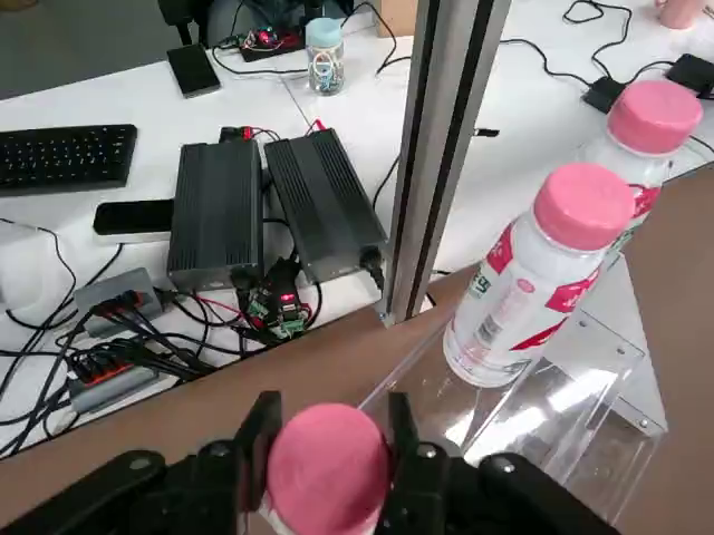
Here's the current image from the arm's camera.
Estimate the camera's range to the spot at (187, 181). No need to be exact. Roughly 25 in
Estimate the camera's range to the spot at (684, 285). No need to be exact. Roughly 24 in
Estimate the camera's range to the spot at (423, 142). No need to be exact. Roughly 12 in
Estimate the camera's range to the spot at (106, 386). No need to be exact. Roughly 20 in
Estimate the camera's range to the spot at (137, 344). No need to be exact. Roughly 20 in
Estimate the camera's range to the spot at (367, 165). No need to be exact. Roughly 29 in
